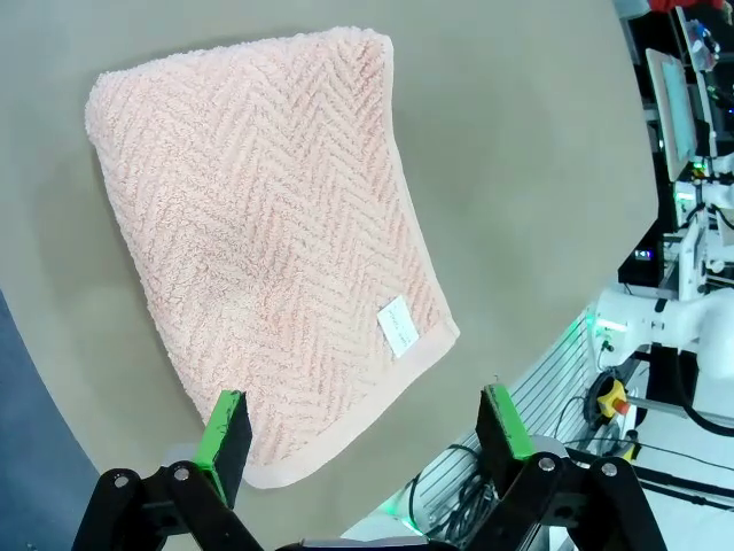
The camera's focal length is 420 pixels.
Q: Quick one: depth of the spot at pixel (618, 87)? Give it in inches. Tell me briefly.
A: The spot at pixel (618, 87) is at a depth of 27.4in.
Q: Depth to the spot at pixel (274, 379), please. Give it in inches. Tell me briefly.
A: The spot at pixel (274, 379) is at a depth of 10.6in.
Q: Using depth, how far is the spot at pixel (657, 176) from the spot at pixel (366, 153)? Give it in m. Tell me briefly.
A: distance from the spot at pixel (657, 176) to the spot at pixel (366, 153) is roughly 1.872m
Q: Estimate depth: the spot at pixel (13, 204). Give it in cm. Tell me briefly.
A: The spot at pixel (13, 204) lies at roughly 17.7cm from the camera.
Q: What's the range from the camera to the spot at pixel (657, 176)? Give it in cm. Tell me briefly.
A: The camera is separated from the spot at pixel (657, 176) by 154.4cm.
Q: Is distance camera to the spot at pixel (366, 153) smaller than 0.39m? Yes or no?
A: Yes.
